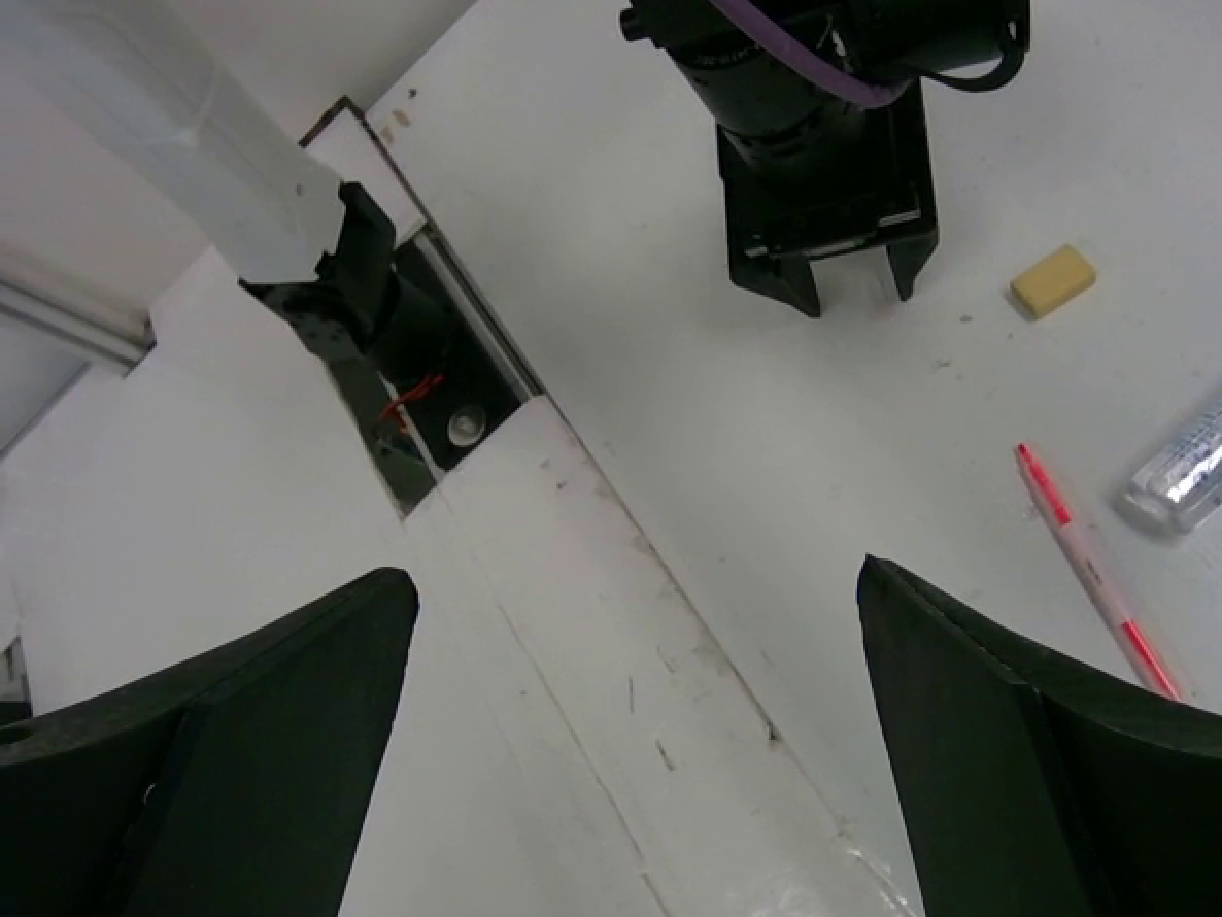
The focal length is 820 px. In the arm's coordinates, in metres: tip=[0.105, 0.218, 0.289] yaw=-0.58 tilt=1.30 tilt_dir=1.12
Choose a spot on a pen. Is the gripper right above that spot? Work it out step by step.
Pen: pixel (1074, 540)
Where the gripper would land: (901, 718)
Offset right in the image: about 0.086 m
Offset up in the image: about 0.072 m
Image right, in the arm's axes = (cos(yaw), sin(yaw)) = (cos(-0.58), sin(-0.58)) = (0.836, -0.548)
Image up, in the arm's axes = (-sin(yaw), cos(yaw)) = (0.548, 0.836)
Move = offset right * image right + offset up * image up = 0.086 * (0.836, -0.548) + 0.072 * (0.548, 0.836) = (0.111, 0.013) m
Goal = tip + move = (0.105, 0.218) + (0.111, 0.013) = (0.216, 0.231) m
Length of the move = sqrt(0.111^2 + 0.013^2) = 0.112 m
Lined up (within 0.02 m)? 0.112 >= 0.02, so no
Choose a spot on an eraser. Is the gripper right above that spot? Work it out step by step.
Eraser: pixel (1064, 273)
Where the gripper would land: (901, 718)
Offset right in the image: about 0.106 m
Offset up in the image: about 0.202 m
Image right, in the arm's axes = (cos(yaw), sin(yaw)) = (cos(-0.58), sin(-0.58)) = (0.836, -0.548)
Image up, in the arm's axes = (-sin(yaw), cos(yaw)) = (0.548, 0.836)
Move = offset right * image right + offset up * image up = 0.106 * (0.836, -0.548) + 0.202 * (0.548, 0.836) = (0.199, 0.111) m
Goal = tip + move = (0.105, 0.218) + (0.199, 0.111) = (0.304, 0.329) m
Length of the move = sqrt(0.199^2 + 0.111^2) = 0.228 m
Lined up (within 0.02 m)? 0.228 >= 0.02, so no
